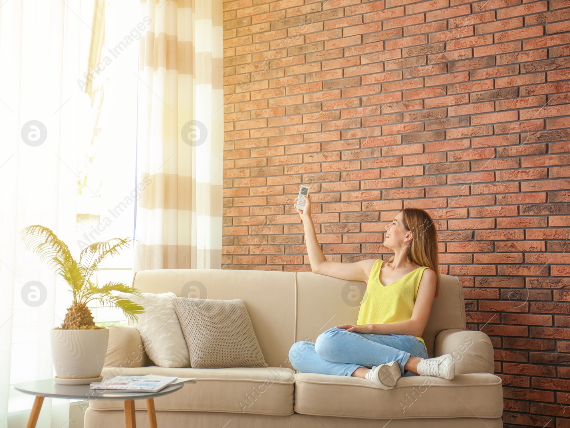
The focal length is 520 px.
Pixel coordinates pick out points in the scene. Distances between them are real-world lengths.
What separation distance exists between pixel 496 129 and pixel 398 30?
0.84 meters

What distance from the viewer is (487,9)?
9.42 feet

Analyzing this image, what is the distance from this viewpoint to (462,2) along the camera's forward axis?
2.94 metres

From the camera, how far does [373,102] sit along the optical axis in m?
3.14

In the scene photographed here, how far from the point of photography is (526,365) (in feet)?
8.76

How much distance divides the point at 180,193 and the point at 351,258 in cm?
116

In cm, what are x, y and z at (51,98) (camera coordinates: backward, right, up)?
(-253, -116, 57)

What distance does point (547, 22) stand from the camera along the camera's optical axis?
2.73 meters

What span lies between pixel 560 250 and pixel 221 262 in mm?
2053

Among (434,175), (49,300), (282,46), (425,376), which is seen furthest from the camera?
(282,46)

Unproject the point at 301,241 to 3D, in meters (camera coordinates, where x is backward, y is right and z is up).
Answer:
(-3.31, 0.10, -0.17)

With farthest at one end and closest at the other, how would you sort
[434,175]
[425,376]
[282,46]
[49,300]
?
[282,46] → [434,175] → [49,300] → [425,376]

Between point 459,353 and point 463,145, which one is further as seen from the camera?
point 463,145

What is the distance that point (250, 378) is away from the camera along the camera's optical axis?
6.80 ft

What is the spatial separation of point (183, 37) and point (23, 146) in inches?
55.7

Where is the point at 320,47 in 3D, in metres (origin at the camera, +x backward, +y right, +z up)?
(-3.33, 0.23, 1.07)

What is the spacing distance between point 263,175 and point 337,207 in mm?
584

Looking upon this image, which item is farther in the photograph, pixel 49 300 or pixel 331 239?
pixel 331 239

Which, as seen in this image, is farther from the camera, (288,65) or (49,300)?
(288,65)

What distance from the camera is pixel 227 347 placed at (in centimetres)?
240

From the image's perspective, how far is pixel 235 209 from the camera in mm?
3564

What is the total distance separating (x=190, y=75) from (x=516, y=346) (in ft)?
8.26

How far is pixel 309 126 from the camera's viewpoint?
3334 millimetres
